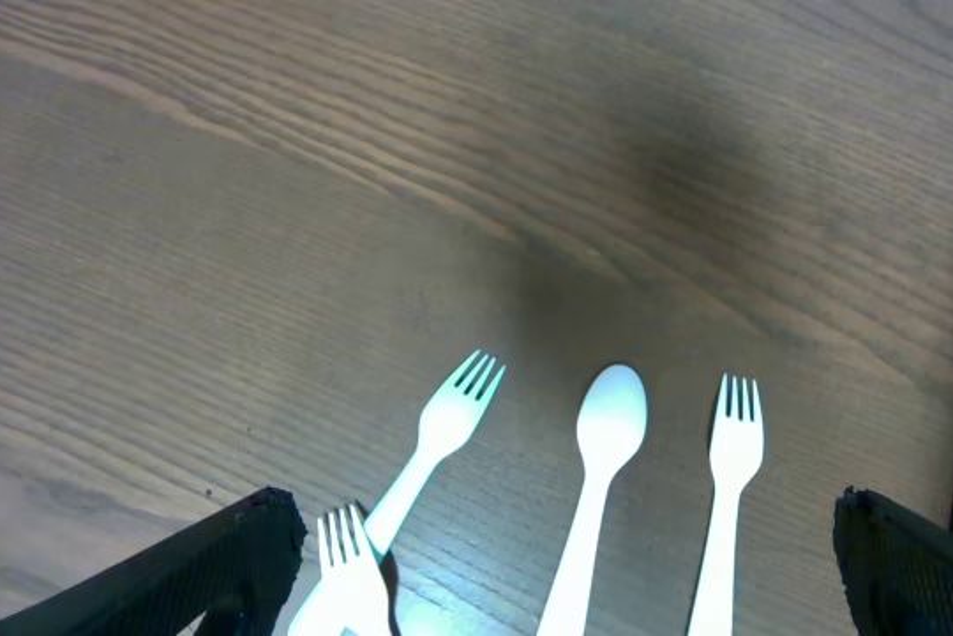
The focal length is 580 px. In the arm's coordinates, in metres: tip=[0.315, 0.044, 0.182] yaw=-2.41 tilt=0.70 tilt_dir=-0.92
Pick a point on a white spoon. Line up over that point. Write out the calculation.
White spoon: pixel (615, 407)
Going straight down, the gripper lands at: (534, 479)
Offset right in the picture ≈ 0.038 m
Offset up in the picture ≈ 0.035 m
Picture right, in the arm's axes = (cos(yaw), sin(yaw)) = (cos(-2.41), sin(-2.41)) = (-0.744, -0.668)
Picture up, in the arm's axes = (-sin(yaw), cos(yaw)) = (0.668, -0.744)
Move = offset right · picture right + offset up · picture up = 0.038 · (-0.744, -0.668) + 0.035 · (0.668, -0.744) = (-0.005, -0.051) m
New position = tip + move = (0.315, 0.044) + (-0.005, -0.051) = (0.310, -0.007) m
Length of the move = √((-0.005)² + (-0.051)²) = 0.051 m
Lined up before moving (within 0.02 m)? 0.051 ≥ 0.02, so no
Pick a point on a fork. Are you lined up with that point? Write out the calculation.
Fork: pixel (736, 435)
Going straight down, the gripper lands at: (534, 479)
Offset right in the picture ≈ 0.099 m
Offset up in the picture ≈ 0.022 m
Picture right, in the arm's axes = (cos(yaw), sin(yaw)) = (cos(-2.41), sin(-2.41)) = (-0.744, -0.668)
Picture up, in the arm's axes = (-sin(yaw), cos(yaw)) = (0.668, -0.744)
Move = offset right · picture right + offset up · picture up = 0.099 · (-0.744, -0.668) + 0.022 · (0.668, -0.744) = (-0.059, -0.083) m
New position = tip + move = (0.315, 0.044) + (-0.059, -0.083) = (0.256, -0.039) m
Length of the move = √((-0.059)² + (-0.083)²) = 0.102 m
Lined up (within 0.02 m)? 0.102 ≥ 0.02, so no
